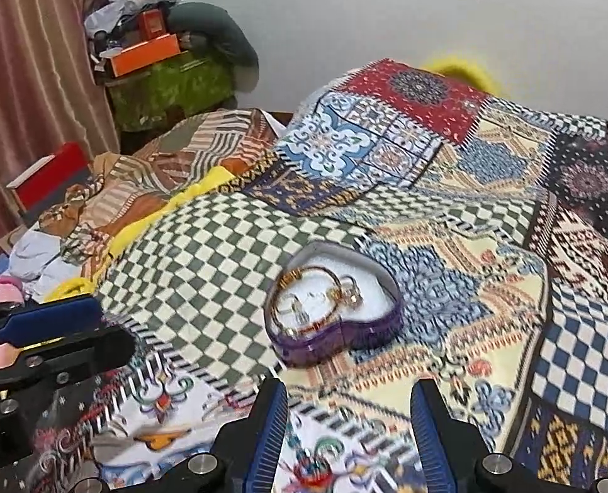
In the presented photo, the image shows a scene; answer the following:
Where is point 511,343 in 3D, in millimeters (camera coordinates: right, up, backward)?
(141, -63, -232)

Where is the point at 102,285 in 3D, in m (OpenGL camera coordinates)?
(-0.223, -0.036, -0.388)

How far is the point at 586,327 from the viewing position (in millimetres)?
233

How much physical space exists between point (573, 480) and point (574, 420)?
0.044m

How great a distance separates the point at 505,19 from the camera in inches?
40.22

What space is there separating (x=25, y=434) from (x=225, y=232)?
0.298 m

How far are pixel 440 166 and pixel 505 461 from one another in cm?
54.1

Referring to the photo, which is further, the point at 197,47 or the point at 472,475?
the point at 197,47

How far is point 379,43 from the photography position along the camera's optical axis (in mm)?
1332

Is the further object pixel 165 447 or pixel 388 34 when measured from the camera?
pixel 388 34

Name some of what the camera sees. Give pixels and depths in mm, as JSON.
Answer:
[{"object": "quilt", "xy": [576, 270], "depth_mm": 326}]

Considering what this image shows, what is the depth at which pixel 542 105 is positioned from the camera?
1.134 meters

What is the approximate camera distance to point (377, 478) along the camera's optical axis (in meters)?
0.178

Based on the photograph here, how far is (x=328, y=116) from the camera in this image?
590 millimetres

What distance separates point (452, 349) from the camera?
9.34 inches

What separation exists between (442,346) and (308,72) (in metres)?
1.565

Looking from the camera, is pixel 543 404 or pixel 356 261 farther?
pixel 356 261

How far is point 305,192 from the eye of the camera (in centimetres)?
47.3
